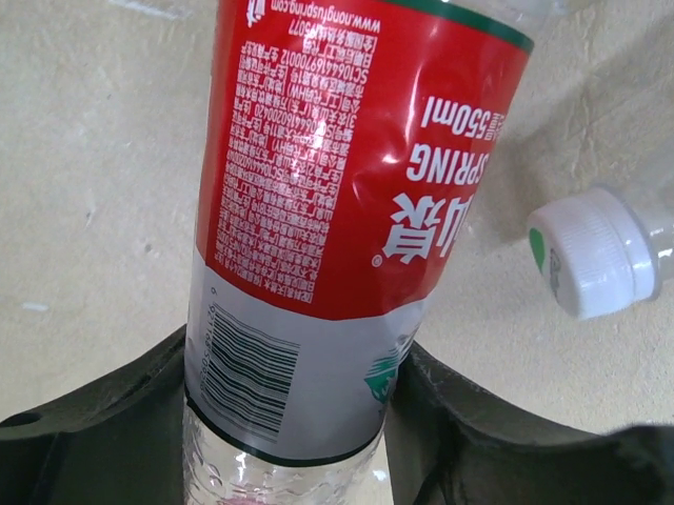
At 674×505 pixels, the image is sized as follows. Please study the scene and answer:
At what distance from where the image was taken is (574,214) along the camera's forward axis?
114 millimetres

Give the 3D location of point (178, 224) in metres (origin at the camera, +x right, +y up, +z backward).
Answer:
(-0.054, 0.010, -0.153)

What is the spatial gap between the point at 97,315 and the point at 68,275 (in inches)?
0.72

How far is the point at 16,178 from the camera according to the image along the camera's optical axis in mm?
146

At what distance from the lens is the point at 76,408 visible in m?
0.076

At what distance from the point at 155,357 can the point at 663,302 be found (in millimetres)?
170

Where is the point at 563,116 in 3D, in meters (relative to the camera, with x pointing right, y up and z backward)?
(0.069, 0.041, -0.140)

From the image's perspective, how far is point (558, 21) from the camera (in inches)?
5.13

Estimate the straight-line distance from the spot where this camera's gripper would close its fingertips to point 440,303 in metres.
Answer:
0.054

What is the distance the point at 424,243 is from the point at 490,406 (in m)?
0.031

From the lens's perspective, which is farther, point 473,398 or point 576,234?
point 576,234

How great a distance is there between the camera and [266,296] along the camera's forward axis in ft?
0.273

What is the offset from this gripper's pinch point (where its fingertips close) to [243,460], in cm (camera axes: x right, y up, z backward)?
(-0.7, -2.2, 4.6)

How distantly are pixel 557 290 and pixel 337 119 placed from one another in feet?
0.271

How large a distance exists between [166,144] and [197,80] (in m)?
0.022

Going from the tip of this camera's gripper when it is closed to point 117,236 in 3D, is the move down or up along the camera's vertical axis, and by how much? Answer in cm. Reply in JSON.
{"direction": "up", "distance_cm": 3.1}

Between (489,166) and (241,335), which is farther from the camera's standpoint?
(489,166)

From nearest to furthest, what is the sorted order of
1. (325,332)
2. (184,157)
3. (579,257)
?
(325,332) → (579,257) → (184,157)

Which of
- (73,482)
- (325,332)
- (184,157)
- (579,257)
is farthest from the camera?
(184,157)

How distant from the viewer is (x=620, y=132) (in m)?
0.142

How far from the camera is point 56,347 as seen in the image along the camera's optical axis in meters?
0.172

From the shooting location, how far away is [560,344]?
0.563 feet

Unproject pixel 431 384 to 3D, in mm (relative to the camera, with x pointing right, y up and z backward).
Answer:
(19, -26, -91)

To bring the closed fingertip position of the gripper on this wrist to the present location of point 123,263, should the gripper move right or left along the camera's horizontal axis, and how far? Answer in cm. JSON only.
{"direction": "left", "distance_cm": 6.2}

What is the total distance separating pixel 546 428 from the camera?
0.215ft

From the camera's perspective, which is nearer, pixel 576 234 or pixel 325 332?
pixel 325 332

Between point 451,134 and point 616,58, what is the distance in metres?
0.094
